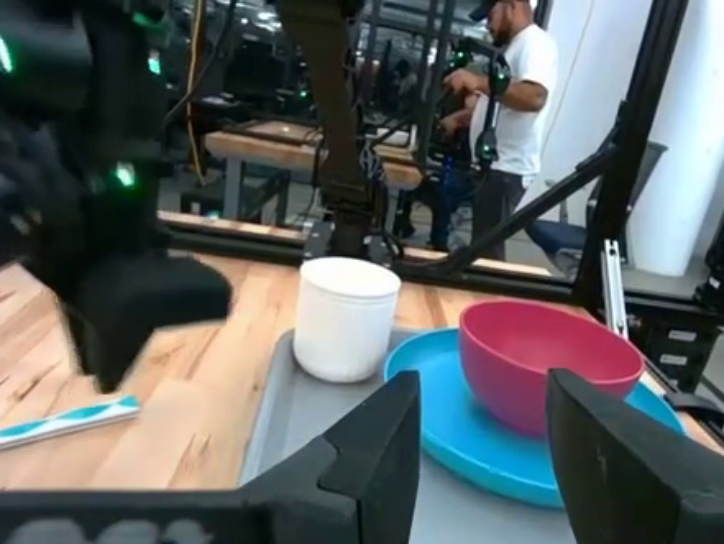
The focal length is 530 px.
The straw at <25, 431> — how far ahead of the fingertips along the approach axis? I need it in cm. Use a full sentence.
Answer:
Measured along the approach axis, the fingertips are short of the straw at <25, 431> by 18.7 cm.
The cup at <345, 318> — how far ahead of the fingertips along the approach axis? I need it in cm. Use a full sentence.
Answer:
Measured along the approach axis, the fingertips are short of the cup at <345, 318> by 30.4 cm.
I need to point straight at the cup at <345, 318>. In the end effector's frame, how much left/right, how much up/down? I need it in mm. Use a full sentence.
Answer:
The sideways and vertical offset from the gripper's axis to the cup at <345, 318> is 88 mm to the left and 104 mm down.
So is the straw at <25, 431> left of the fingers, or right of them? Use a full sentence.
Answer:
Compared with the jaws, the straw at <25, 431> is off to the left.
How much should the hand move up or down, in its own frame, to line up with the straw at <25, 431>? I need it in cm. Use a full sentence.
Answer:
The gripper's vertical error to the straw at <25, 431>, expressed in its own frame, is 13.5 cm down.
